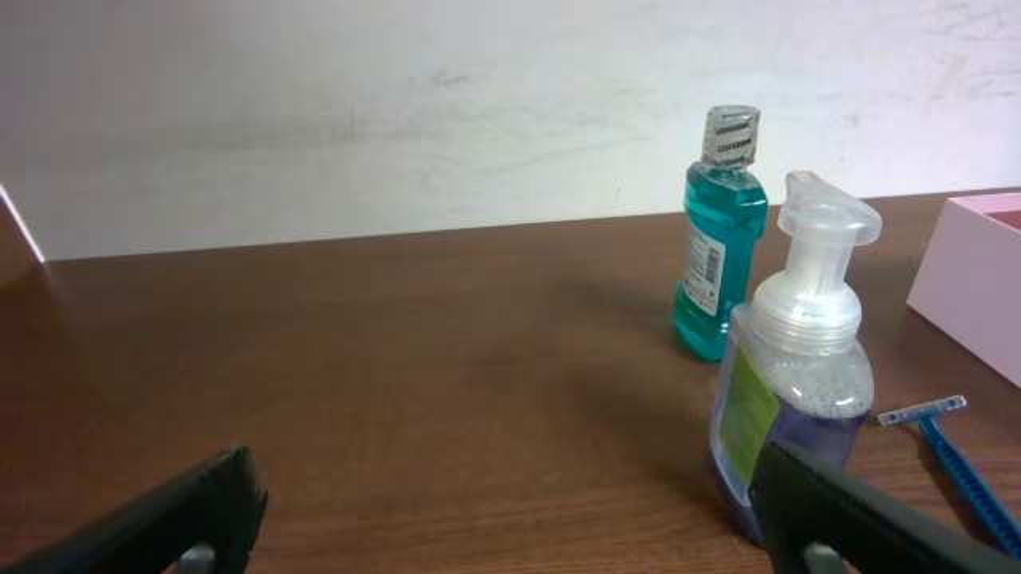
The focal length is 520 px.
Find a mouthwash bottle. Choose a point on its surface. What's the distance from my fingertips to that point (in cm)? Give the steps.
Where the fingertips would meet: at (506, 471), depth: about 9.5 cm
Mouthwash bottle: at (718, 239), depth: about 33.9 cm
Ahead = object depth - fingertip depth = 33.9 - 9.5 = 24.4 cm
Right of the fingertips: about 13.7 cm
Down from the fingertips: about -6.5 cm
Straight-line distance = sqrt(ahead^2 + right^2 + down^2) = sqrt(24.4^2 + 13.7^2 + (-6.5)^2) = 28.7 cm
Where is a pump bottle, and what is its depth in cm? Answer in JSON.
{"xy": [798, 383], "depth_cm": 22.0}
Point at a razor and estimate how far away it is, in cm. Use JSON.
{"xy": [950, 455], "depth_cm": 29.2}
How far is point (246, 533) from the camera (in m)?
0.091
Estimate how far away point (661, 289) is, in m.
0.482
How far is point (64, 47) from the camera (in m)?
0.521
